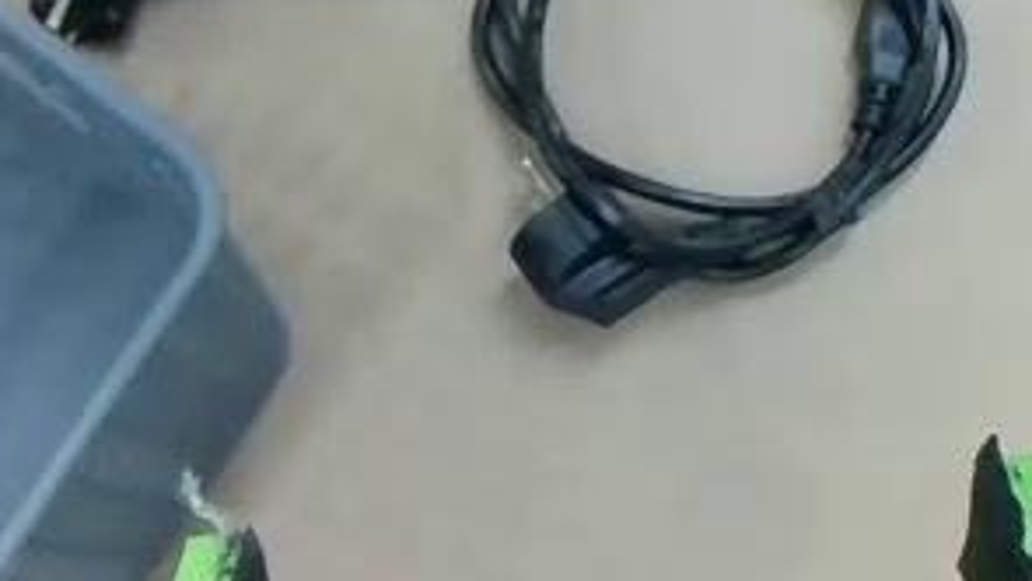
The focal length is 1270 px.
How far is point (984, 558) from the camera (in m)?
0.14
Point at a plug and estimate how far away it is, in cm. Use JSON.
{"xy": [578, 264], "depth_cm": 36.9}
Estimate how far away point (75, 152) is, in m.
0.39
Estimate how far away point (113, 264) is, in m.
0.39
